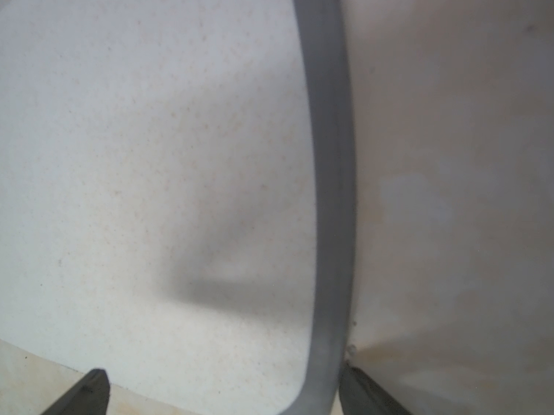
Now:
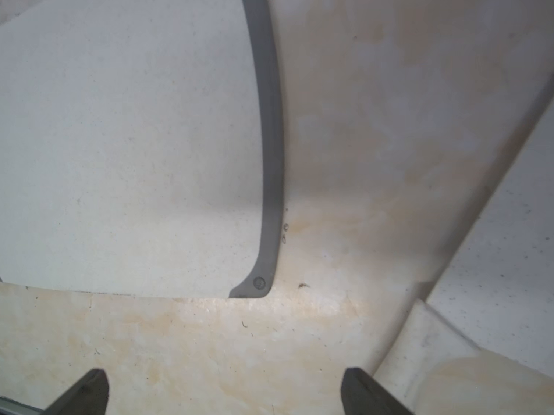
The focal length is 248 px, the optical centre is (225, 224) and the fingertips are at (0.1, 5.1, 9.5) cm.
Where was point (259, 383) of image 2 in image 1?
out of view
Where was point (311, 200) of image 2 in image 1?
[399, 316]
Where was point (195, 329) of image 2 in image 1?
out of view
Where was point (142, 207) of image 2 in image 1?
[133, 283]
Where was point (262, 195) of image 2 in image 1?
[313, 300]
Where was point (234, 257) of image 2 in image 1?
[263, 379]
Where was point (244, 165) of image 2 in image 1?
[282, 250]
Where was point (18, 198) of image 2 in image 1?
out of view
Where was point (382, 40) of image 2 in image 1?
out of view
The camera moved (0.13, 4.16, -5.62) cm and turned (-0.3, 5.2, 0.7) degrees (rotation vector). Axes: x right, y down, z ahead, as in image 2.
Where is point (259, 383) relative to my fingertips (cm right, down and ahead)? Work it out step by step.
Same point in image 1: out of view, so can't triangulate
Depth by eye: about 18.5 cm
Right of the camera: about 2.5 cm
Down from the camera: about 11.0 cm
From the fingertips = (right, down, depth) - fingertips = (2.5, 11.0, 18.5) - (0.1, 5.1, 9.5) = (2.4, 5.9, 9.0) cm
Is that point where the fingertips would close? no
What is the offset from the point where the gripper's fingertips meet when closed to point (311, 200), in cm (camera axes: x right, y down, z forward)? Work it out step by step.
Same point in image 1: (399, 316)
Lens distortion: small
With the camera's turn undone = (399, 316) rotated by (0.3, -5.2, -0.7) degrees = (368, 308)
Shift in y = 308 - 200 = 108 px
Pixels from centre = 308 - 224 = 84 px
Depth = (focal length * move down - pixels from centre * move ahead) / shift = (248 * 4.16 - 84 * (-5.62)) / 108 = (1031.68 - (-472.08)) / 108 = 1503.76 / 108 = 13.9 cm
Right of the camera = (x - centre x) * depth / focal length = (311 - 225) * 13.9 / 248 = 4.8 cm
Down from the camera = (y - centre y) * depth / focal length = (200 - 224) * 13.9 / 248 = -1.3 cm
From the fingertips = (right, down, depth) - fingertips = (4.8, -1.3, 13.9) - (0.1, 5.1, 9.5) = (4.7, -6.4, 4.4) cm
Is that point where the fingertips would close? no
